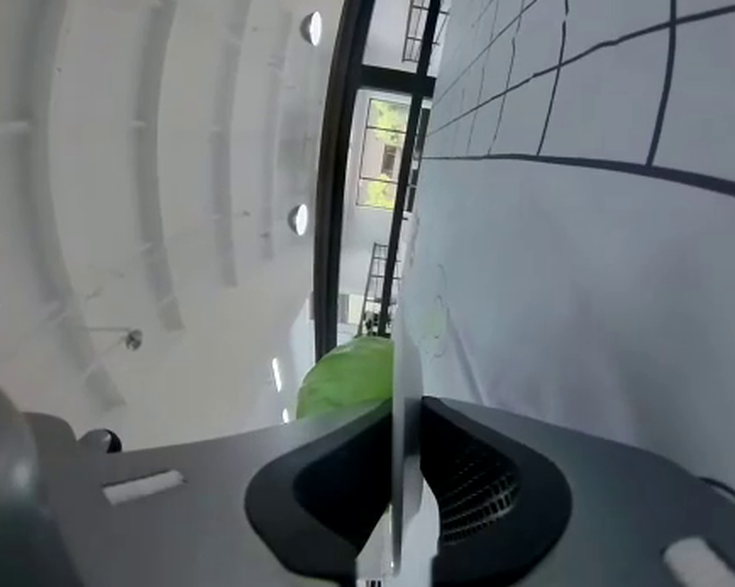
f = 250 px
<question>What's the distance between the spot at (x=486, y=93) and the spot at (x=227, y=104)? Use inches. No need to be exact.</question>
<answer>They're about 178in apart.</answer>
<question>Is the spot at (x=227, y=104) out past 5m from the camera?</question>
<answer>no</answer>
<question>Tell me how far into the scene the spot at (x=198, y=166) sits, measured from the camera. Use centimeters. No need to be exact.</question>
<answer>I'd say 314cm.</answer>
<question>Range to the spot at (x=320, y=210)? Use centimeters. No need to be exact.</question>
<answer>Maybe 72cm.</answer>
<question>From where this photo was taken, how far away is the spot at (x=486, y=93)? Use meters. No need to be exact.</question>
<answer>Its depth is about 0.18m.</answer>
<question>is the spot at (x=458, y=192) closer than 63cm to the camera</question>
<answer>yes</answer>
